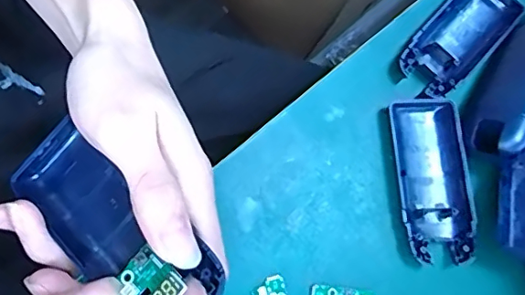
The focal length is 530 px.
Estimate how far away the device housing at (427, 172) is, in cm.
34.0
